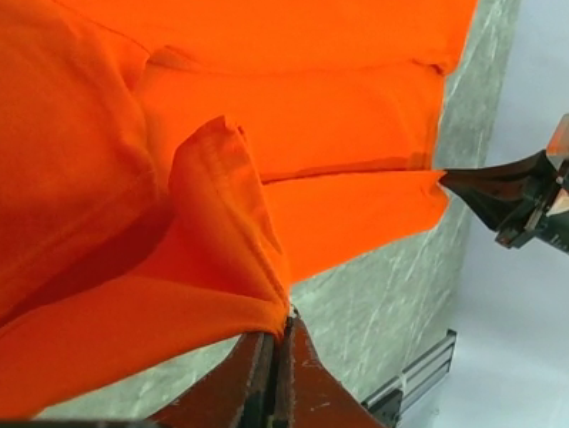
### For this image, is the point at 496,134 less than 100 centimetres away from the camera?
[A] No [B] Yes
[B]

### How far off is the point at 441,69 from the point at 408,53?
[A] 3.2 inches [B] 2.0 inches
[A]

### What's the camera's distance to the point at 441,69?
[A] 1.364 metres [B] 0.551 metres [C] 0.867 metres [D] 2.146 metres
[B]

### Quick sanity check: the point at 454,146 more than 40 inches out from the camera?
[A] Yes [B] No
[B]

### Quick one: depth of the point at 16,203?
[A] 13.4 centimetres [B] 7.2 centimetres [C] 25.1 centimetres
[C]

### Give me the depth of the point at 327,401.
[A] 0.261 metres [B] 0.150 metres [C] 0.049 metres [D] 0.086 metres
[D]

